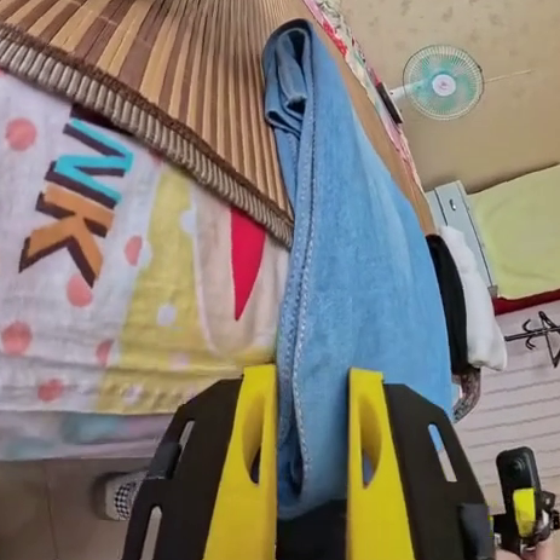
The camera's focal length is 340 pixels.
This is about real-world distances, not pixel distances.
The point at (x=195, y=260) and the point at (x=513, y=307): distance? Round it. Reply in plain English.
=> 2.9 metres or so.
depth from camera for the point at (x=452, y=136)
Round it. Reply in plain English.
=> The depth is 2.2 metres.
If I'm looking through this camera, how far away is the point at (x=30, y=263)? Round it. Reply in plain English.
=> Looks like 0.1 metres.
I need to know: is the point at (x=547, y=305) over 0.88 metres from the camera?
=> Yep.
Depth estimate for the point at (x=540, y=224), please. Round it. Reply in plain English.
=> Approximately 2.2 metres.
